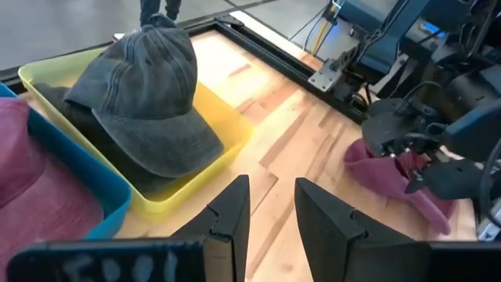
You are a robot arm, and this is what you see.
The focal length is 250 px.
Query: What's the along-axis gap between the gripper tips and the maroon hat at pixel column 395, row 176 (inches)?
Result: About 11.0 inches
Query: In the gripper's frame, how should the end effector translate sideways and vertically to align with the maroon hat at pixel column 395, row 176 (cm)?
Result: 22.7 centimeters to the right / 13.8 centimeters down
